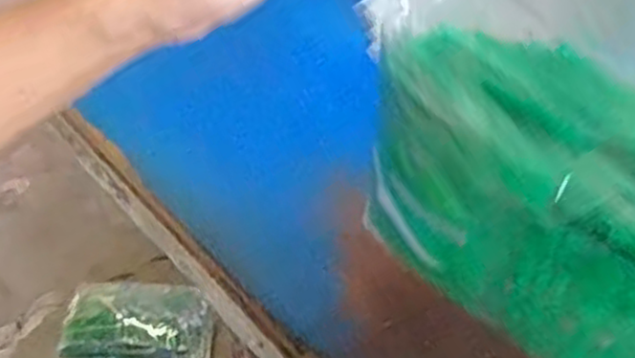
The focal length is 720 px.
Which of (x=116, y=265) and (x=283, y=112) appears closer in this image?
(x=283, y=112)

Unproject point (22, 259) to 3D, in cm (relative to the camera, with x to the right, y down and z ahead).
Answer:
(-60.5, 16.5, 142.6)

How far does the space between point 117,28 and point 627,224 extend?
23.2cm

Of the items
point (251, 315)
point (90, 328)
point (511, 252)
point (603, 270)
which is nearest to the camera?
point (603, 270)

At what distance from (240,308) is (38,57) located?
0.877ft

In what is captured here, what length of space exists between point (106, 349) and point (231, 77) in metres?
0.657

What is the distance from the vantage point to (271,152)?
2.704ft

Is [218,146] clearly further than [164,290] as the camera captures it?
No

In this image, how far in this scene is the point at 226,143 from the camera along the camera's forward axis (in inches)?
32.74

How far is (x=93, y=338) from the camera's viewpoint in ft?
4.054

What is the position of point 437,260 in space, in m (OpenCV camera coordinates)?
(0.068, 0.047, 0.415)

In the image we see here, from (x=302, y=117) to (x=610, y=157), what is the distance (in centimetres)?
50.3

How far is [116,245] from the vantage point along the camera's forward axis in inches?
56.44

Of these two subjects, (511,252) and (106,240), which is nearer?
(511,252)

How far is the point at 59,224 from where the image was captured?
148.5 cm

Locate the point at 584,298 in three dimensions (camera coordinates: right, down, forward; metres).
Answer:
(0.117, 0.053, 0.326)

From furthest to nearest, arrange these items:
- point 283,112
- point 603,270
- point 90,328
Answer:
point 90,328, point 283,112, point 603,270

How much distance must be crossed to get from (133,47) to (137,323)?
1.005m

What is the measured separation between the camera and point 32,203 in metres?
1.532

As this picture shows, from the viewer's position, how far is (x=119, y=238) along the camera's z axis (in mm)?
1445

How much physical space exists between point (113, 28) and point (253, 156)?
0.491m

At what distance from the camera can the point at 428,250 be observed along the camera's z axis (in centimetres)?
41.8

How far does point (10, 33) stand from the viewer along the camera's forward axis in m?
0.318
